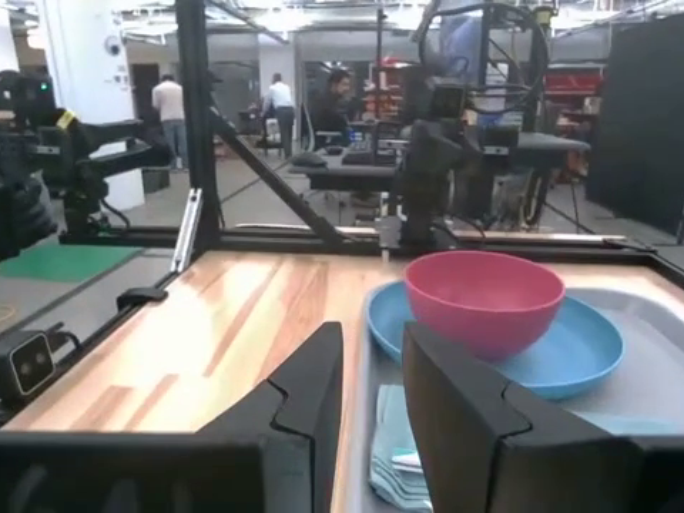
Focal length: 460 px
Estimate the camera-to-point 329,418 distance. 7.4cm
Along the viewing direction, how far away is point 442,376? 7.8cm
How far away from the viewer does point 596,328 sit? 48.9cm
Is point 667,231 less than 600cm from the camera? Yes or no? yes
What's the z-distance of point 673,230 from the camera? 357.8cm
